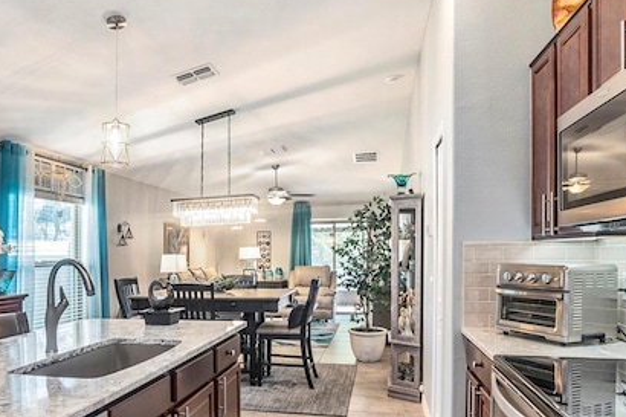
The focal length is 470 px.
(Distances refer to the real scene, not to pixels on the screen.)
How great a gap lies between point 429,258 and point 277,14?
6.97ft

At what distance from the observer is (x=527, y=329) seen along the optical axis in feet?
7.58

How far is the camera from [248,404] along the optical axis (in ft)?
12.8

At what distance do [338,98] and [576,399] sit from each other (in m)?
4.33

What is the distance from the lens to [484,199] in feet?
8.97

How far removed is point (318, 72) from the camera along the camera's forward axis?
4.56 m

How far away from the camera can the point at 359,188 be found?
10.1 m

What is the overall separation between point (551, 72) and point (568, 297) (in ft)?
3.40

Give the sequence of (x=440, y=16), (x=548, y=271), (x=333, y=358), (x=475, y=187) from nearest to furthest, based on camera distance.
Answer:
1. (x=548, y=271)
2. (x=475, y=187)
3. (x=440, y=16)
4. (x=333, y=358)

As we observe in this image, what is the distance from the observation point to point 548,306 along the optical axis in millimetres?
2234

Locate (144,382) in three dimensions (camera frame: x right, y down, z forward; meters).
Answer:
(-0.58, 0.59, 1.51)

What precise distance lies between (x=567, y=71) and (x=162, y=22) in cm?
241

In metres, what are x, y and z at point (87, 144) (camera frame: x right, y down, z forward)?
(-2.55, -0.72, 5.16)

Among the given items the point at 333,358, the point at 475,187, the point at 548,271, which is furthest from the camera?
the point at 333,358

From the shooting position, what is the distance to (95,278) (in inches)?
225

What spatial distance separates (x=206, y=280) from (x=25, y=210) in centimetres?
460

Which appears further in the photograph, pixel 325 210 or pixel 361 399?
pixel 325 210

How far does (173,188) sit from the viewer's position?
8.17m

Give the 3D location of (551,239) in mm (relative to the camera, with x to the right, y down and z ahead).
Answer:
(1157, 162, 2464)

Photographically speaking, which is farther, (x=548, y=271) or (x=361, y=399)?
(x=361, y=399)

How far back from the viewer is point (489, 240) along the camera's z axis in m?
2.71

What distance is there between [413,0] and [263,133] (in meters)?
2.89

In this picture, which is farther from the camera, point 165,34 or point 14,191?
point 14,191
